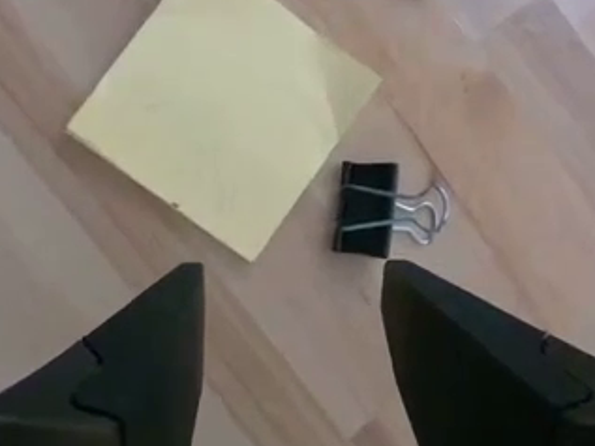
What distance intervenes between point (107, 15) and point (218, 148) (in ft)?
0.20

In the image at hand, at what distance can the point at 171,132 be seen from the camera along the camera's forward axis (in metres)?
0.20

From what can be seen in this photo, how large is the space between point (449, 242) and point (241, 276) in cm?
8.0

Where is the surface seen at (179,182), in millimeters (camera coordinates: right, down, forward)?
(-39, -13, 198)

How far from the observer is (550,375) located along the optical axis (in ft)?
0.23

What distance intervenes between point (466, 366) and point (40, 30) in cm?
17.8

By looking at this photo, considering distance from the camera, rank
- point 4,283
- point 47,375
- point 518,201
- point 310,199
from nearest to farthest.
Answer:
point 47,375 → point 4,283 → point 310,199 → point 518,201

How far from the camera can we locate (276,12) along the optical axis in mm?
204

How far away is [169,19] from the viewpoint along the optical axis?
195 mm

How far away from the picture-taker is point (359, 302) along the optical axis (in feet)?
0.72

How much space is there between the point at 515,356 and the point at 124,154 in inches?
5.88

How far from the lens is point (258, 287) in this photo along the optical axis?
0.21 meters

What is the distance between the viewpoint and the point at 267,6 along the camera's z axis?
0.666ft

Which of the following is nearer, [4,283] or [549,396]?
[549,396]

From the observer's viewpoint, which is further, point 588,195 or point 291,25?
point 588,195

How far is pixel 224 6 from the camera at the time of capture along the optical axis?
0.20 m

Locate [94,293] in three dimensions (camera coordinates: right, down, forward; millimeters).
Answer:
(-66, 23, 195)

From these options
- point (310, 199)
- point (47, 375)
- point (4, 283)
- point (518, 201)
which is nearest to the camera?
point (47, 375)

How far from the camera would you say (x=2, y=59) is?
0.19 meters

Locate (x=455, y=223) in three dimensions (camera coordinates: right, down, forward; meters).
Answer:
(0.058, 0.000, 0.234)

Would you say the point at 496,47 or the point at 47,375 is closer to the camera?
the point at 47,375

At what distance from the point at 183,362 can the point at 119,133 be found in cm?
12.8

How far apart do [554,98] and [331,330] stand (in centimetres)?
13.1
